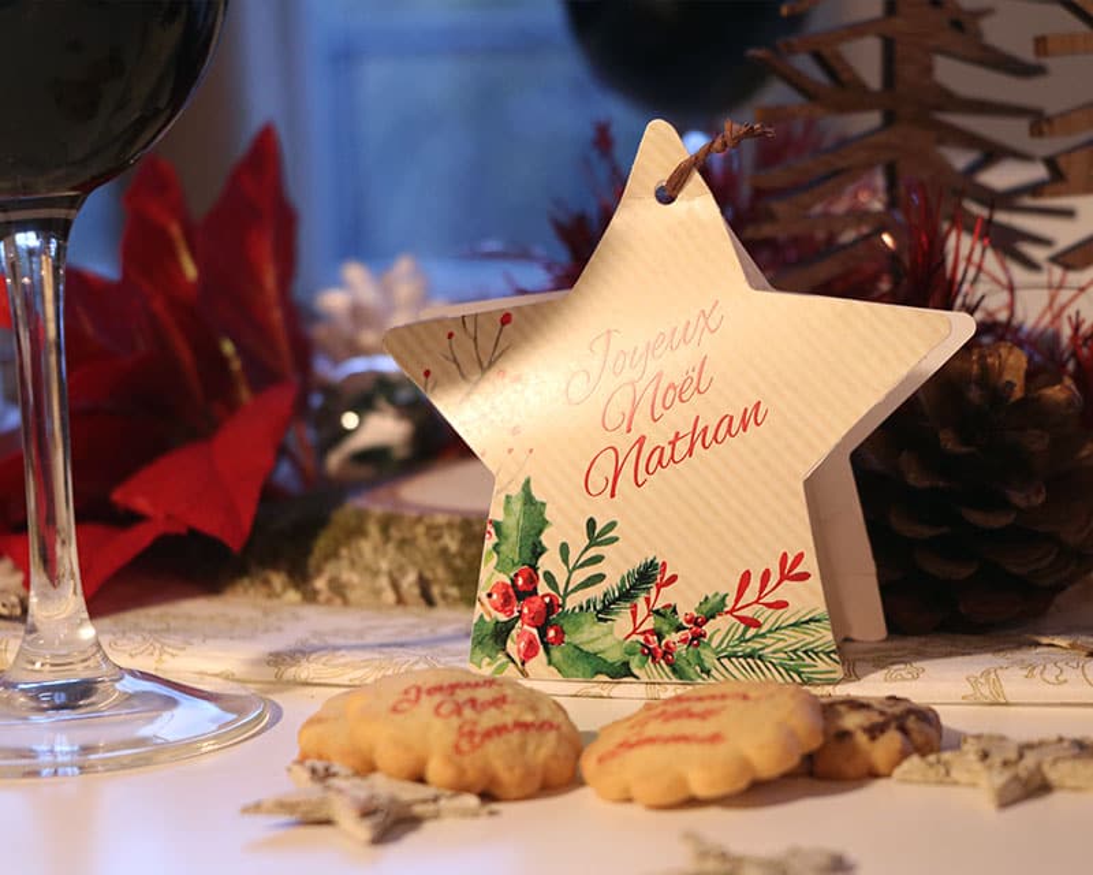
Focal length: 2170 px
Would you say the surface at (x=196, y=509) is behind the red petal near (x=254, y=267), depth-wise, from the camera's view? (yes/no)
no
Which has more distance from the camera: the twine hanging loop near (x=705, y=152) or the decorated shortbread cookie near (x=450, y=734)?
Looks like the twine hanging loop.
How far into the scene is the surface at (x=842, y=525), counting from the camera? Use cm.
Roughly 43.9 cm from the viewpoint.
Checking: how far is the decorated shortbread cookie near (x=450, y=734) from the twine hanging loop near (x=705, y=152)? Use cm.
Around 12.9 cm.
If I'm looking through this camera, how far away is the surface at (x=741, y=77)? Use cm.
About 72.9 cm.
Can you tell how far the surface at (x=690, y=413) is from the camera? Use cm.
That's 43.0 cm.
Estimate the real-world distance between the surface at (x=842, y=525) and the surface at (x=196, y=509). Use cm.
That's roughly 15.3 cm.
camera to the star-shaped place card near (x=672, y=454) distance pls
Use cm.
Approximately 43.0 cm.
